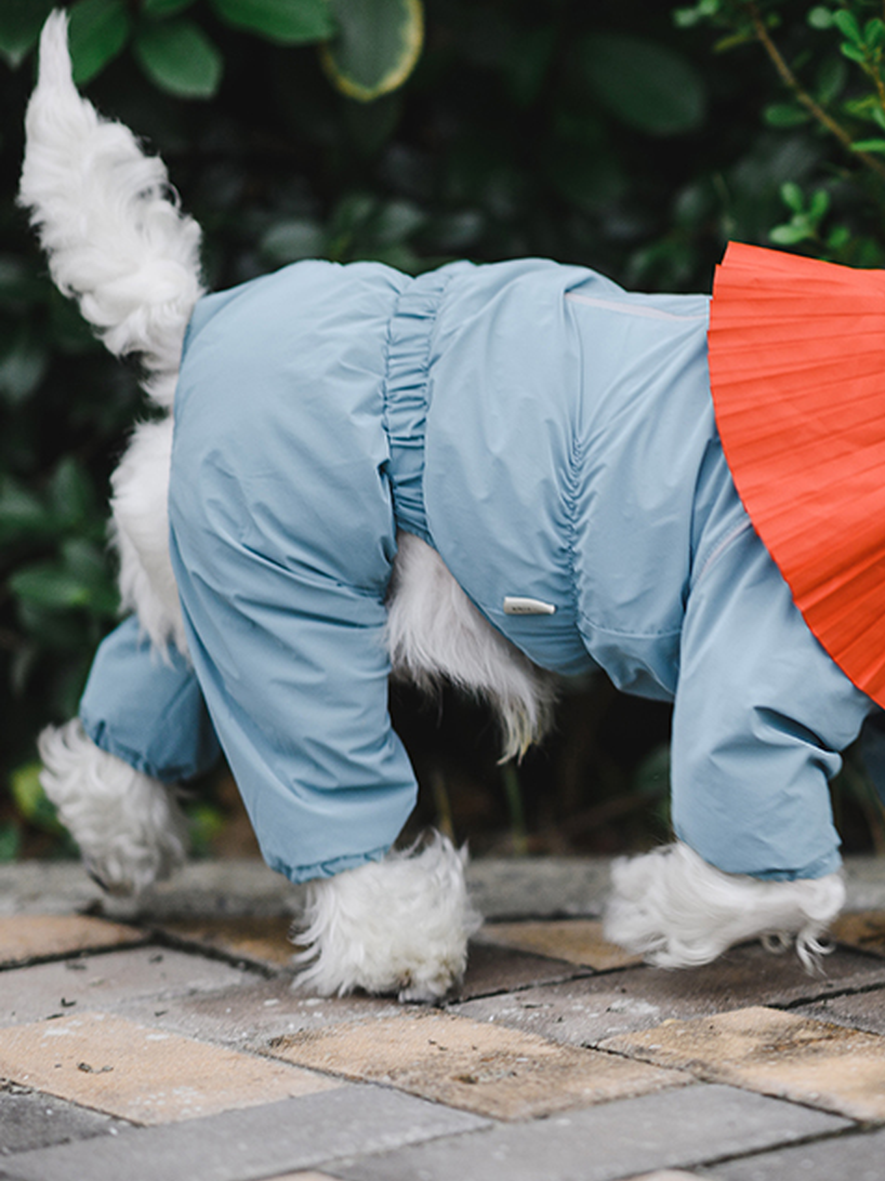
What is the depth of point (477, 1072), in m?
1.362
